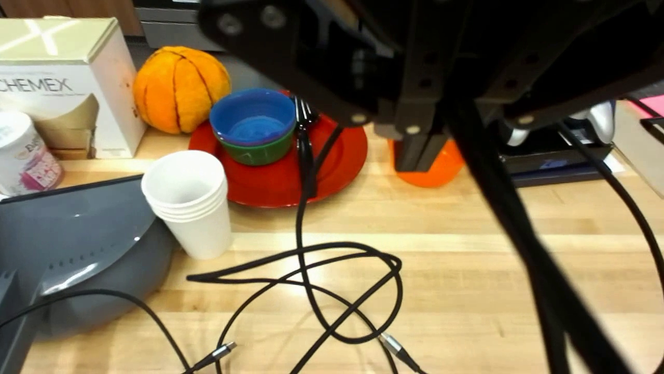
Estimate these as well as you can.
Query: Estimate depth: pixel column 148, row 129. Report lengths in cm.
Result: 54.1
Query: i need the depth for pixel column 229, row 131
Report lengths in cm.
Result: 50.4
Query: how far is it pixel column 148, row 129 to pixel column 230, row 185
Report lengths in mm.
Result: 180
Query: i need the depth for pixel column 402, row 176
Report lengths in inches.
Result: 19.0
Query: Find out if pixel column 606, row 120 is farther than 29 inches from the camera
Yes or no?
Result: No
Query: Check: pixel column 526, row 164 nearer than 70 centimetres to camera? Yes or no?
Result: Yes
